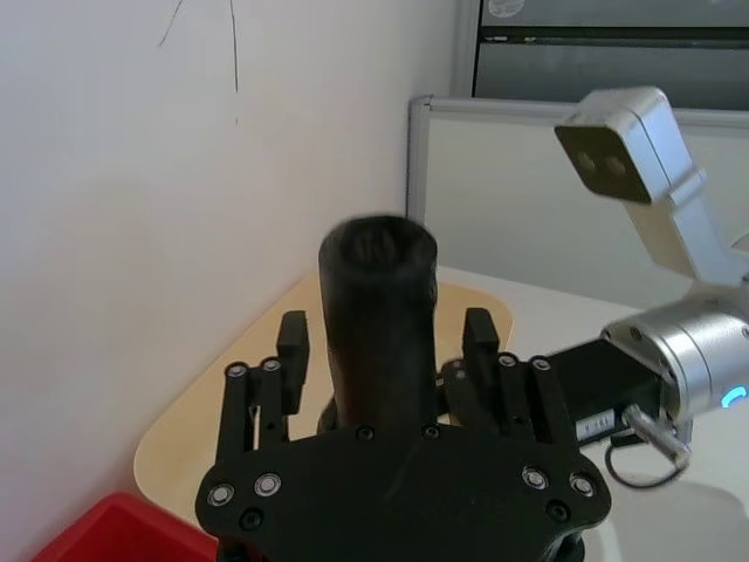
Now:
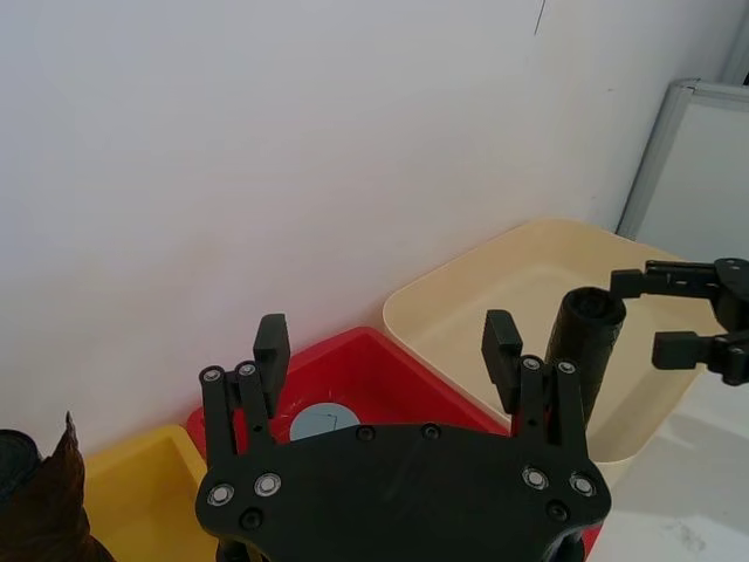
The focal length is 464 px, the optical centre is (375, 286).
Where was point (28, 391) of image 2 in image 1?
out of view
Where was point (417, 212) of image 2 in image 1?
[145, 329]
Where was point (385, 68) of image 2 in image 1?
[9, 186]
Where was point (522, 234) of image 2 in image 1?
[299, 295]
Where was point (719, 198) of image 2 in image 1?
[478, 201]
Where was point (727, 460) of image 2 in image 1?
hidden
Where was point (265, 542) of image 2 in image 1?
on the gripper
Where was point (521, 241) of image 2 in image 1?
[300, 302]
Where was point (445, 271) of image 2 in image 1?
[212, 374]
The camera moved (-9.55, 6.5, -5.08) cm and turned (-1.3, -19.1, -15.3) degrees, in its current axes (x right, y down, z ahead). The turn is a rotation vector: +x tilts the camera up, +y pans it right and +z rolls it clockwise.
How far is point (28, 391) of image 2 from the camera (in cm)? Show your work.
Match in image 1: out of view, so can't triangulate
Estimated depth ~ 27.5 cm
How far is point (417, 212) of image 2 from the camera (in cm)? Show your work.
Match in image 1: (145, 329)
Lens distortion: small
Without the rotation = (145, 329) rotated by (1.3, 19.1, 15.3) degrees = (313, 278)
Shift in x = 313 - 417 = -104 px
Pixels from centre = 313 - 375 = -62 px
Depth = (focal length * move right - pixels from centre * move ahead) / shift = (464 * (-9.55) - (-62) * (-5.08)) / (-104) = (-4431.2 - 314.96) / (-104) = -4746.16 / (-104) = 45.6 cm
